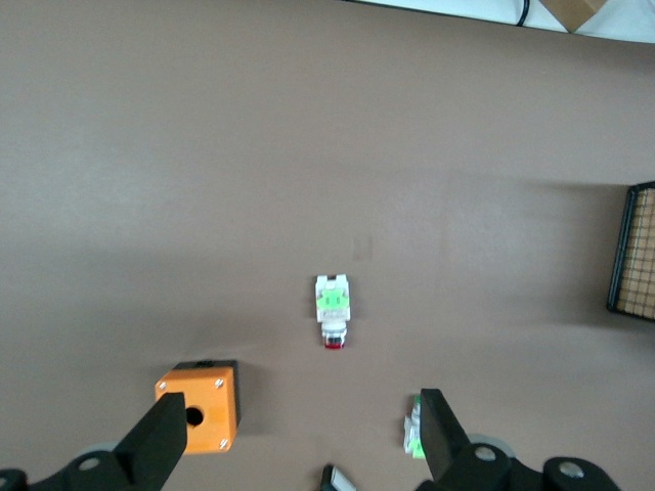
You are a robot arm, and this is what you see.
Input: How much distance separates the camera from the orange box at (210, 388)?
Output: Approximately 40.2 cm.
